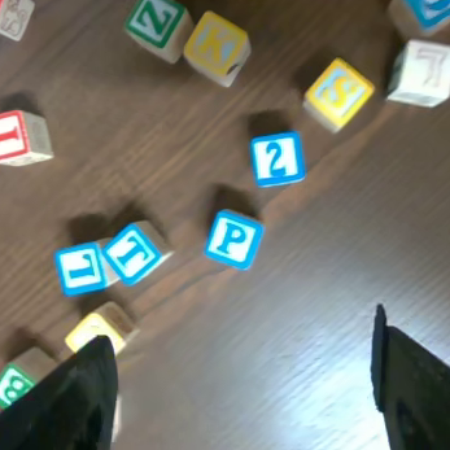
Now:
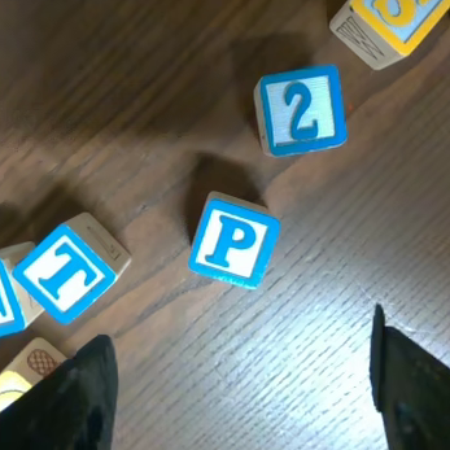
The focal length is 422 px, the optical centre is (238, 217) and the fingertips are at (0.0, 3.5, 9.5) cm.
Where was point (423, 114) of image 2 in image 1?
[369, 162]
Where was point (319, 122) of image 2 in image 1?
[287, 166]
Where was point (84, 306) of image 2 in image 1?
[142, 275]
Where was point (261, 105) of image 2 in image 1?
[252, 155]
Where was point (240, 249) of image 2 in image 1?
[237, 243]
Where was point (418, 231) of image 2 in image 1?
[367, 242]
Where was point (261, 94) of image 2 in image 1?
[252, 148]
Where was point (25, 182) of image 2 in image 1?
[111, 200]
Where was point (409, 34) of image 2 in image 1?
[343, 113]
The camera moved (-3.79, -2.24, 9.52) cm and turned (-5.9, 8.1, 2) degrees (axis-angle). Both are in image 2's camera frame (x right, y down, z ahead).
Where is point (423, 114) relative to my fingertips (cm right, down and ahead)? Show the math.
Match in image 1: (369, 162)
Lens distortion: small
Corrected for the turn = (369, 162) rotated by (5.9, -8.1, -2) degrees = (305, 116)
Shift in x = 305 - 423 = -118 px
Pixels from centre = 305 - 238 = 67 px
Depth = (focal length × move right - pixels from centre × move ahead) / shift = (422 × (-3.79) - 67 × 9.52) / (-118) = (-1599.38 - 637.84) / (-118) = -2237.22 / (-118) = 19.0 cm
Right of the camera = (x - centre x) × depth / focal length = (423 - 238) × 19.0 / 422 = 8.3 cm
Down from the camera = (y - centre y) × depth / focal length = (114 - 217) × 19.0 / 422 = -4.6 cm
Offset = (right, down, depth) - fingertips = (8.3, -4.6, 19.0) - (0.0, 3.5, 9.5) = (8.3, -8.1, 9.5) cm
Between the fingers? no
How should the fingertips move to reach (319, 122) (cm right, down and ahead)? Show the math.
Match in image 1: (287, 166)
Lens distortion: small
Corrected for the turn = (287, 166) rotated by (5.9, -8.1, -2) degrees = (225, 121)
Shift in x = 225 - 319 = -94 px
Pixels from centre = 225 - 238 = -13 px
Depth = (focal length × move right - pixels from centre × move ahead) / shift = (422 × (-3.79) - (-13) × 9.52) / (-94) = (-1599.38 - (-123.76)) / (-94) = -1475.62 / (-94) = 15.7 cm
Right of the camera = (x - centre x) × depth / focal length = (319 - 238) × 15.7 / 422 = 3.0 cm
Down from the camera = (y - centre y) × depth / focal length = (122 - 217) × 15.7 / 422 = -3.5 cm
Offset = (right, down, depth) - fingertips = (3.0, -3.5, 15.7) - (0.0, 3.5, 9.5) = (3.0, -7.0, 6.2) cm
Between the fingers? no
